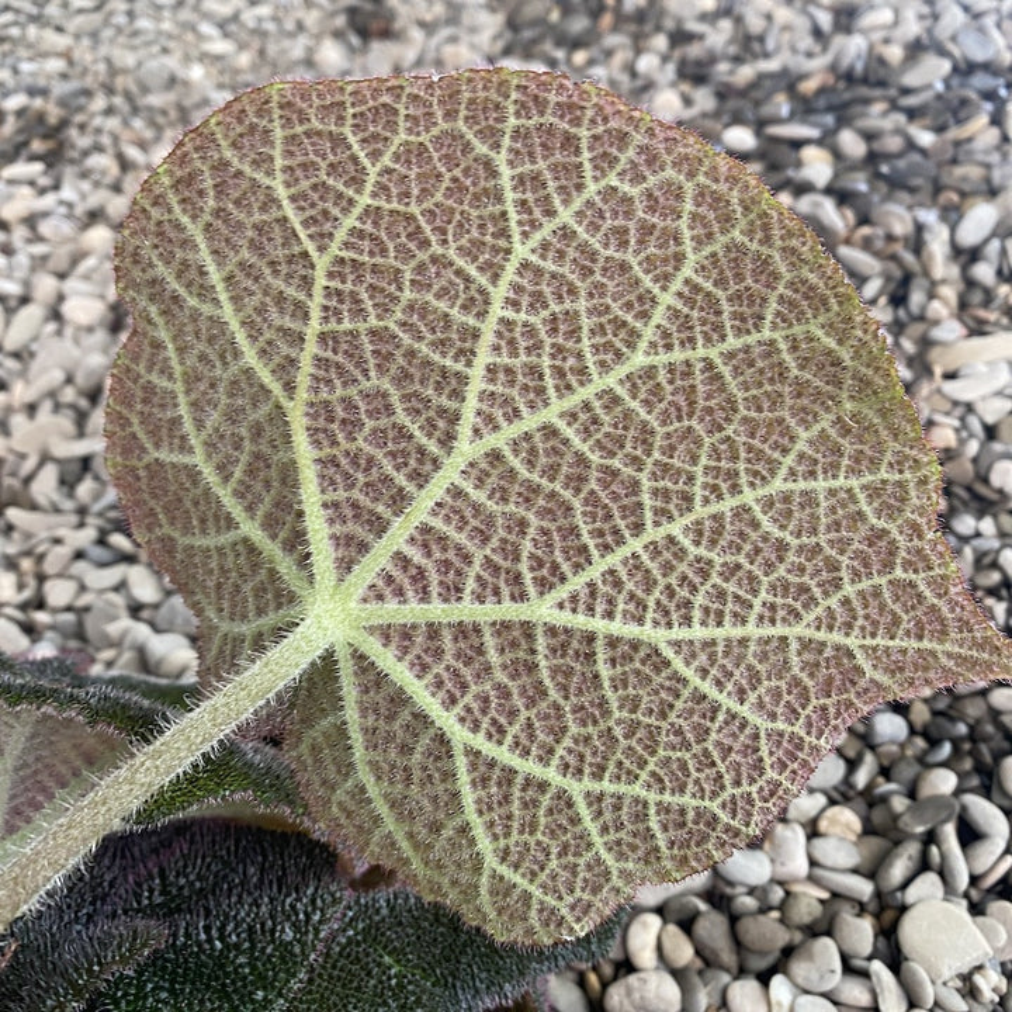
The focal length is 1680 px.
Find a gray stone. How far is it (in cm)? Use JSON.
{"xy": [942, 939], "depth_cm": 42.3}
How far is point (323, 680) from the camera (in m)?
0.36
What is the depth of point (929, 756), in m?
0.46
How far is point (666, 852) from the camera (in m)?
0.35
